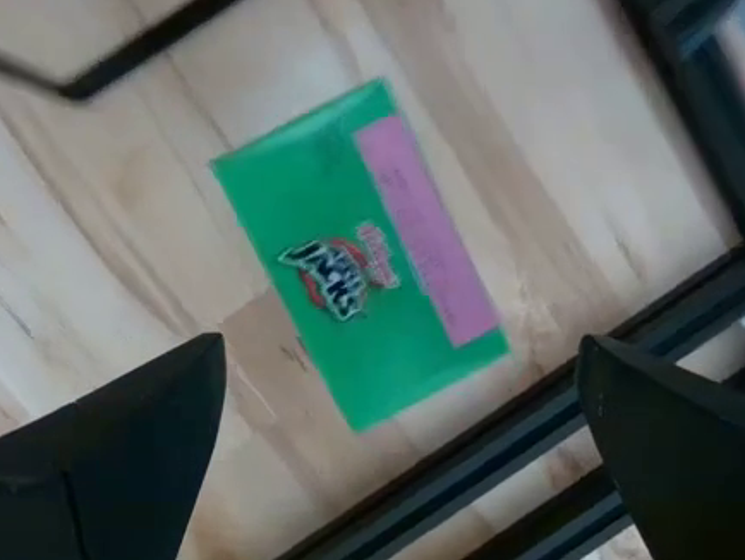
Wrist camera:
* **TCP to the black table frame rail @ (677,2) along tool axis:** 15 centimetres
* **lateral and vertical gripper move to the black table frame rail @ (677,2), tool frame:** Right: 12 centimetres, up: 8 centimetres
